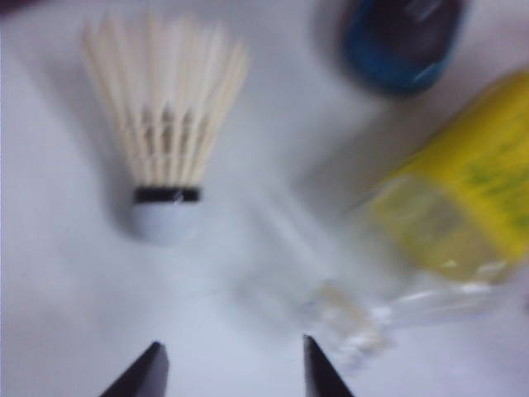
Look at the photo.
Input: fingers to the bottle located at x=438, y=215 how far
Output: That's about 0.088 m.
